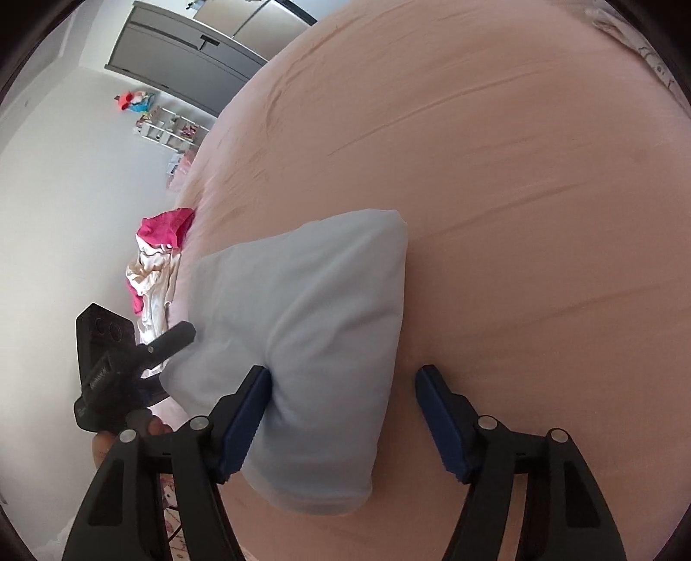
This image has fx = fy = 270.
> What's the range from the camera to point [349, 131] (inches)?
Looking through the camera, point [349, 131] is about 7.6 in away.
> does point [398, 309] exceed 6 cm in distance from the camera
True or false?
true
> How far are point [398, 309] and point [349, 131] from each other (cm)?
A string stretched from point [398, 309] to point [349, 131] would measure 16.7 cm.
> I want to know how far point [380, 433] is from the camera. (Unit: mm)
The camera sees point [380, 433] at a depth of 115 mm.
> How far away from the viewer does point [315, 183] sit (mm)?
Point [315, 183] lies at roughly 203 mm from the camera.
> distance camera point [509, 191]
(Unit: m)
The camera is separated from point [509, 191] by 0.097 m.
